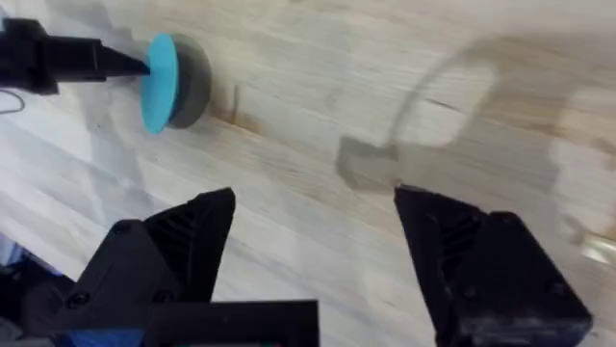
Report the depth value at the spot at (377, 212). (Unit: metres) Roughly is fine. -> About 0.36 metres from the camera.
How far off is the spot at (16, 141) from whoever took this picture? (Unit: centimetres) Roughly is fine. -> 58 centimetres.
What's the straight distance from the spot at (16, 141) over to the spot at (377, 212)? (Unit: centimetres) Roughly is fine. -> roughly 61 centimetres
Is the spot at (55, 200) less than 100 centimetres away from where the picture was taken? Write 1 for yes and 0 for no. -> 1
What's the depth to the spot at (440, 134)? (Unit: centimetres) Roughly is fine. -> About 32 centimetres.
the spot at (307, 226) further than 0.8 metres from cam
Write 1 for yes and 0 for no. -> 0
